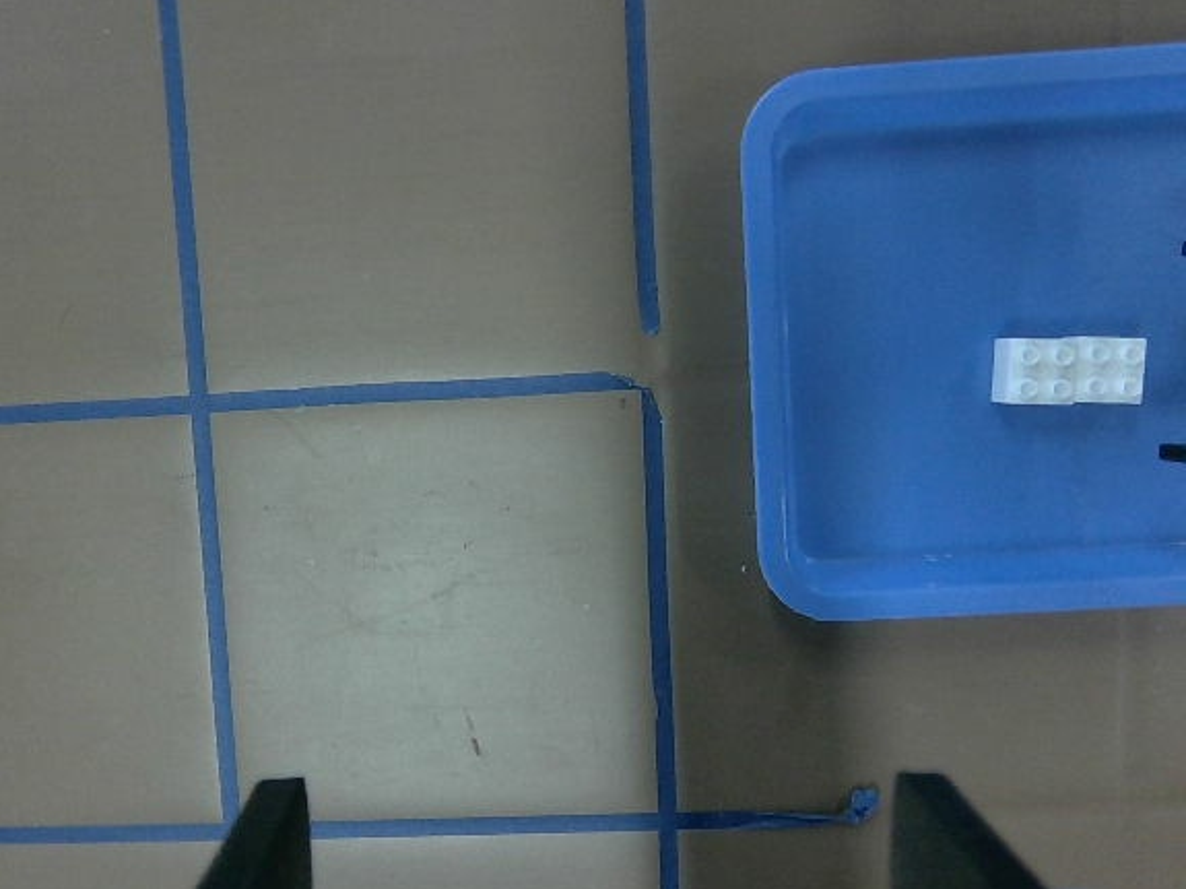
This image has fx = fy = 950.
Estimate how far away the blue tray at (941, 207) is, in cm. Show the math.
Actual size ~ 26.4 cm
Opposite edges: (962, 60), (983, 610)
Size in the image = sqrt((983 - 962)**2 + (610 - 60)**2) = 550 px
Distance = focal length * actual size / size in the image = 950 * 26.4 / 550 = 45.6 cm
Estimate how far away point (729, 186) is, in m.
0.491
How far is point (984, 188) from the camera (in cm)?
48.1
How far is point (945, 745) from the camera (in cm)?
51.0
